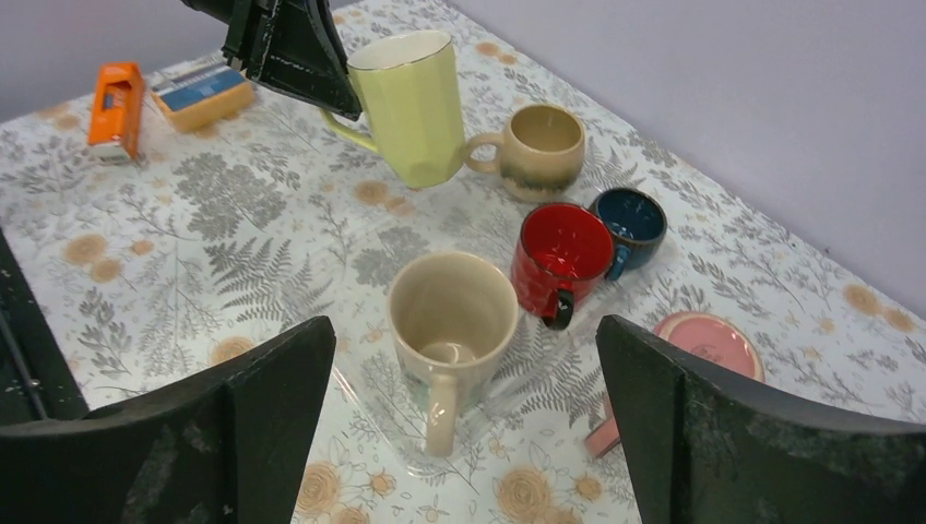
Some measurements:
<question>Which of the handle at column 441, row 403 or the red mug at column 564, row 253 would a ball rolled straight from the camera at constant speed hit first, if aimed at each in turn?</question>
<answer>The handle.</answer>
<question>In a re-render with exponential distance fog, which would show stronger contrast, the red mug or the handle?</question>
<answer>The handle.</answer>
